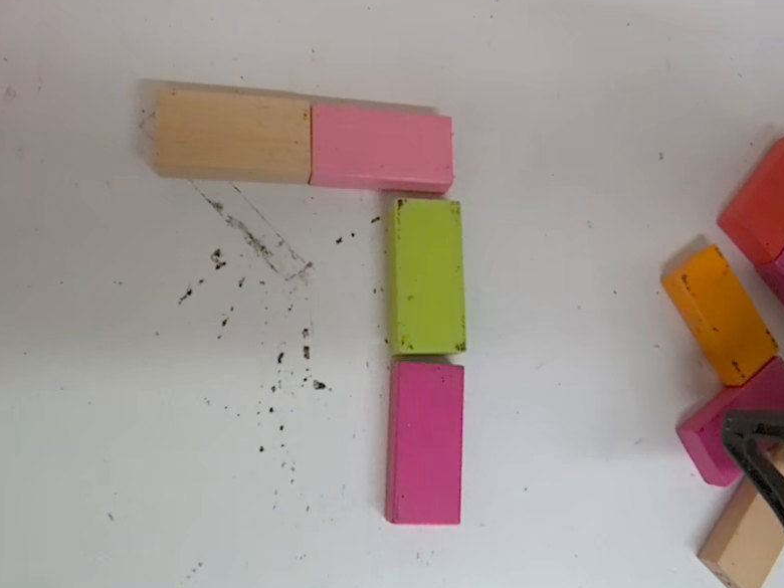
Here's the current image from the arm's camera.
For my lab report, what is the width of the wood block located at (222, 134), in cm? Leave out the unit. 3.2
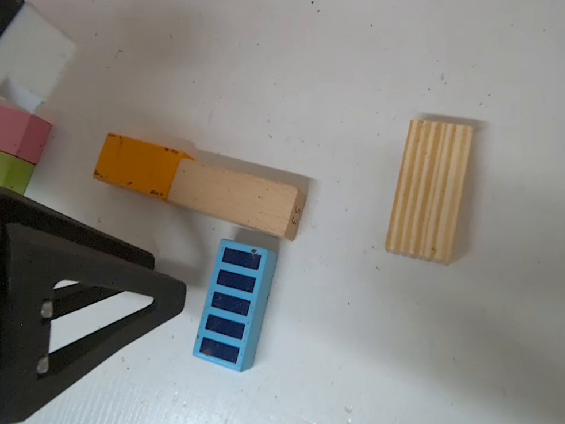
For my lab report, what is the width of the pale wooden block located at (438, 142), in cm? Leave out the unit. 2.9
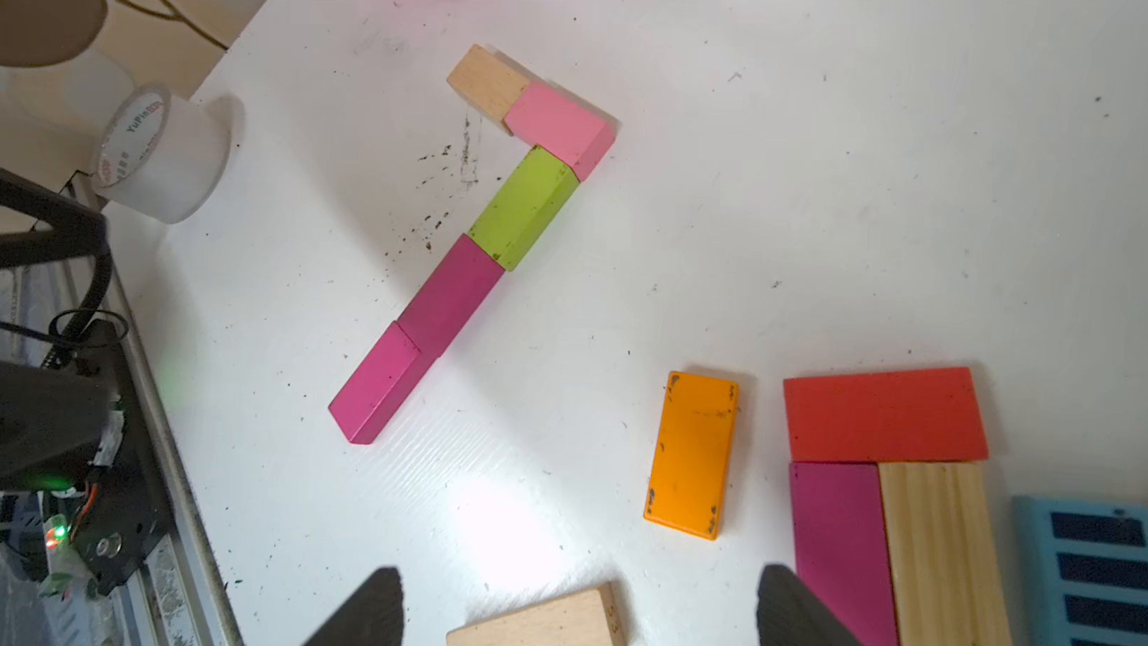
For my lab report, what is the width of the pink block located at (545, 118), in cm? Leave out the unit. 2.8
